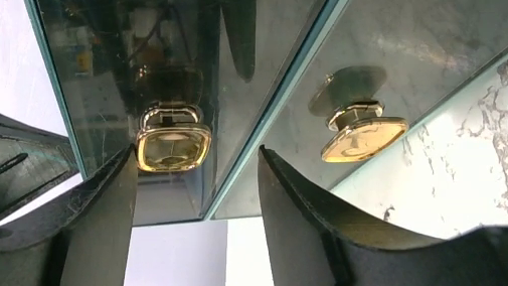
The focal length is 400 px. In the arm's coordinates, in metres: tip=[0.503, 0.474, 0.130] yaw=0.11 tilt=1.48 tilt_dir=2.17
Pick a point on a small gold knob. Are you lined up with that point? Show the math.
Small gold knob: at (367, 133)
Spot straight below the gripper: (198, 156)
Offset right in the image ≈ 0.007 m
Offset up in the image ≈ 0.009 m
Image right, in the arm's axes = (cos(yaw), sin(yaw)) = (cos(0.11), sin(0.11)) = (0.994, 0.110)
Image up, in the arm's axes = (-sin(yaw), cos(yaw)) = (-0.110, 0.994)
Move = offset right × image right + offset up × image up = 0.007 × (0.994, 0.110) + 0.009 × (-0.110, 0.994) = (0.006, 0.010) m
Goal = tip + move = (0.503, 0.474) + (0.006, 0.010) = (0.509, 0.484) m
Length of the move = √(0.006² + 0.010²) = 0.012 m
Lined up (within 0.02 m)? 0.012 < 0.02, so yes
